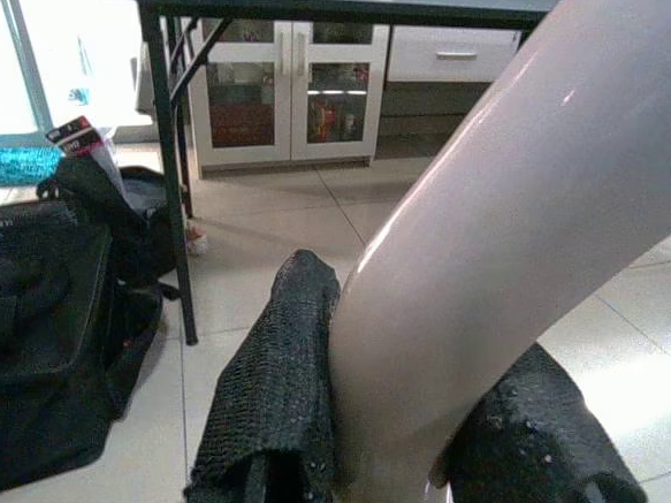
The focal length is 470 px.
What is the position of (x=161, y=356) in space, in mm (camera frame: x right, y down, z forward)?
(-348, 209, 946)

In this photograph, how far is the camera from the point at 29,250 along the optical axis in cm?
84.3

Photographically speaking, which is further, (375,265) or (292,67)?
(292,67)

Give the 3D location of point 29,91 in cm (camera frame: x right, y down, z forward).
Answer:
(-111.1, -58.1, 168.9)

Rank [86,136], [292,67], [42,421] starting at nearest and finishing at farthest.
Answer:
1. [42,421]
2. [86,136]
3. [292,67]

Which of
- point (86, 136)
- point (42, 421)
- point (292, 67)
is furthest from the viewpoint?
point (292, 67)

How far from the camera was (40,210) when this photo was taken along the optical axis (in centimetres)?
93.5

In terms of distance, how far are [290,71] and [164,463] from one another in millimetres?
1188

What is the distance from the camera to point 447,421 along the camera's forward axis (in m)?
0.06

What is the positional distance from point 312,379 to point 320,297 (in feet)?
0.06

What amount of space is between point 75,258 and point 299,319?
0.92 meters

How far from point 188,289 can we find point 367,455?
887mm

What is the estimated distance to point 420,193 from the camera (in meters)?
0.06

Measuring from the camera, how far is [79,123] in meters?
1.01

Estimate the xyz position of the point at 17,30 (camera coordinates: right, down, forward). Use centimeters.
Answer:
(-108.7, -75.6, 158.9)

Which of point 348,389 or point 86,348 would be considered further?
point 86,348

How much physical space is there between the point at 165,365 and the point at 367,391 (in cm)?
95.2

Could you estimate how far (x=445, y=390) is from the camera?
58 millimetres

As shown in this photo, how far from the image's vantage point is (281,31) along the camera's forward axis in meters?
1.43

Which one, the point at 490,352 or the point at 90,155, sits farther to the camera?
the point at 90,155

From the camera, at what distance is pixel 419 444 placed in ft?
0.21

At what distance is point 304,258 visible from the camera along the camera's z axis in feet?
0.30

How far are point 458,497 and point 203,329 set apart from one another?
100.1cm
